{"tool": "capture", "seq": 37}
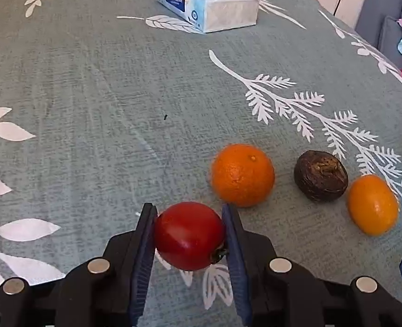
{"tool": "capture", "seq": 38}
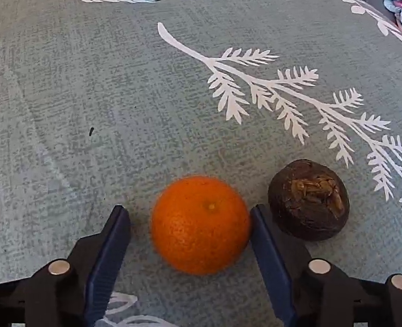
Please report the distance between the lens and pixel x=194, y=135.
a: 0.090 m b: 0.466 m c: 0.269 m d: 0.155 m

d

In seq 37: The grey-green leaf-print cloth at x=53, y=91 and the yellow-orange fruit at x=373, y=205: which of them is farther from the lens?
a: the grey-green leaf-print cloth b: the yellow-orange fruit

a

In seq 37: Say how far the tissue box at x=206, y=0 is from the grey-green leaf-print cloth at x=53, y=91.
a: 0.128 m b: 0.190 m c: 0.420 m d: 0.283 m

b

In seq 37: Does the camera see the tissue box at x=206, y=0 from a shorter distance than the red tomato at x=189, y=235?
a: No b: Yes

a

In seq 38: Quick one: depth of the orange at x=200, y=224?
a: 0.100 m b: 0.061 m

a

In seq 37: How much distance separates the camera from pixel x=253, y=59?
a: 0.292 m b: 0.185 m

a

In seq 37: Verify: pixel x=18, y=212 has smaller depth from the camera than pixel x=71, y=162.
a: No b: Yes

b

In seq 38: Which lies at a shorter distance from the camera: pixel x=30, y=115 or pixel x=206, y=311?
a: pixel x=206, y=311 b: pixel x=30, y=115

a

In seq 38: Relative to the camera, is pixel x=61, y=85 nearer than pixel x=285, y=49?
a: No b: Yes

b

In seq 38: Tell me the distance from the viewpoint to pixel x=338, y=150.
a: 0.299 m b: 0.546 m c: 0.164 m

c

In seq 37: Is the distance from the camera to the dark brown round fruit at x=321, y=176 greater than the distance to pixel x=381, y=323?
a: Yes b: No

a

